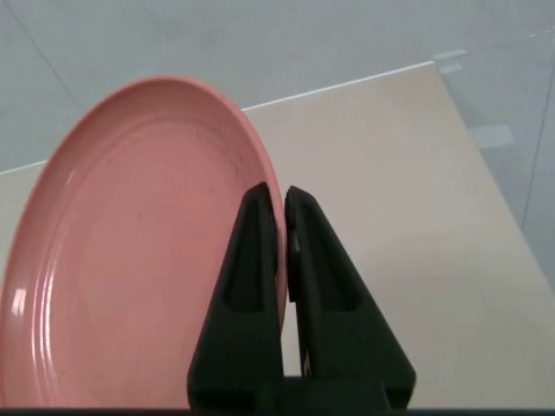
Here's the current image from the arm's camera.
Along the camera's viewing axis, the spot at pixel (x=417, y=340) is 30 cm out.
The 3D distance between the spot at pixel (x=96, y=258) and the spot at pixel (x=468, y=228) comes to 32 cm.
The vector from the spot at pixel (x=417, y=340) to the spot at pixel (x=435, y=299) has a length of 4 cm.
